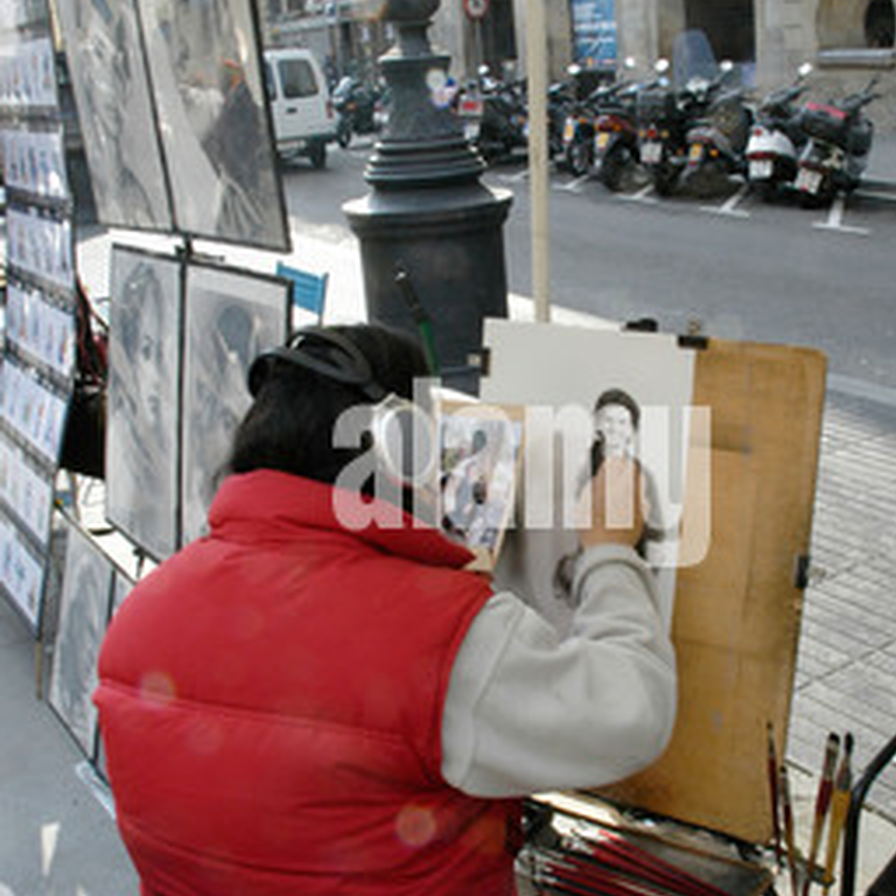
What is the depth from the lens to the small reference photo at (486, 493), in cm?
226.4
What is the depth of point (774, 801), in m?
2.201
